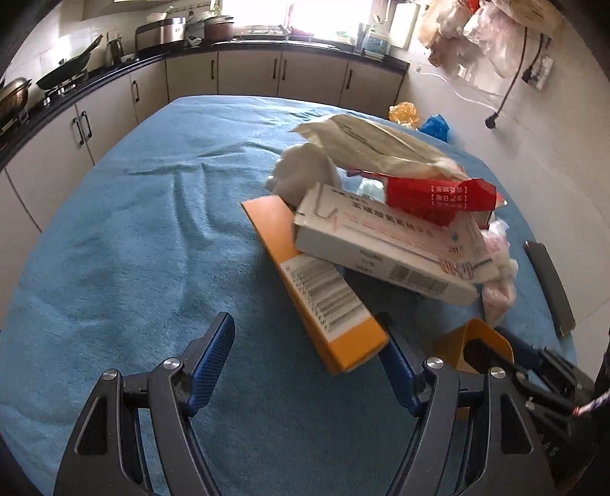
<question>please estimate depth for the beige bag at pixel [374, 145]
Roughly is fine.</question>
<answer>About 12 cm.</answer>
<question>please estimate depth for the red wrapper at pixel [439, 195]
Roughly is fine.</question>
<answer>About 11 cm.</answer>
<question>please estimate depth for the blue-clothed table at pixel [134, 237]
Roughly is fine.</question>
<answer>About 15 cm.</answer>
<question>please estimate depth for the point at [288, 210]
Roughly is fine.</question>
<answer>About 13 cm.</answer>
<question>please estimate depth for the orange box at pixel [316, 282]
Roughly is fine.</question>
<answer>About 10 cm.</answer>
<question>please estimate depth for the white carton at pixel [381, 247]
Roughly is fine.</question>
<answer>About 10 cm.</answer>
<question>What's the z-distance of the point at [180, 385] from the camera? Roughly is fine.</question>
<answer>About 6 cm.</answer>
